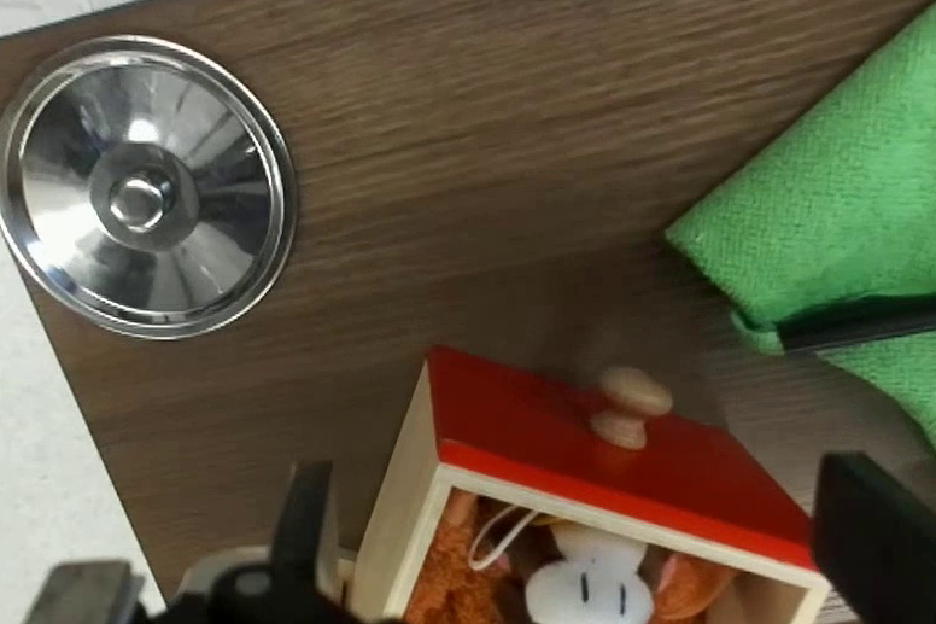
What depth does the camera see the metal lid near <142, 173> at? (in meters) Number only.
0.290

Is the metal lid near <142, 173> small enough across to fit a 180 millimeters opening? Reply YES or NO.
YES

